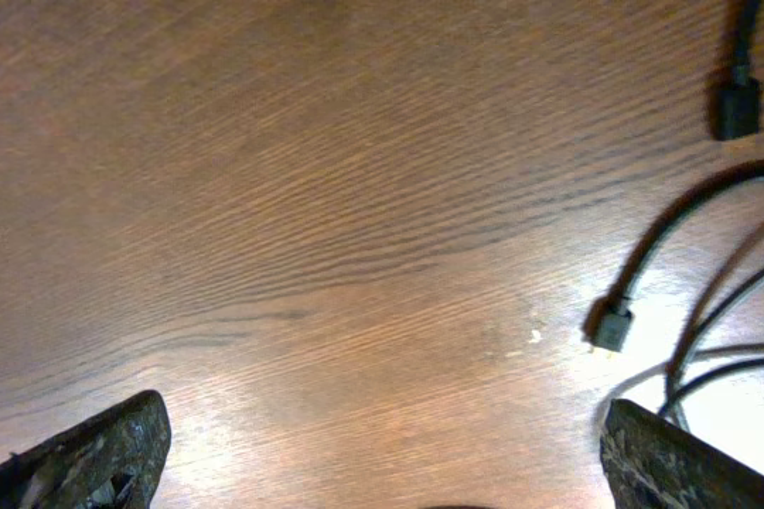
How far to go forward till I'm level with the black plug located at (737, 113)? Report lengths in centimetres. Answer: 11.7
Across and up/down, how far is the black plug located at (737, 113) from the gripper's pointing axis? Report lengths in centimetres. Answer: 13.8 right, 4.6 up
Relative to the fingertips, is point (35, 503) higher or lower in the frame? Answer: lower
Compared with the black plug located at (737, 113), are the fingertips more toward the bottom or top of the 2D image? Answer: bottom
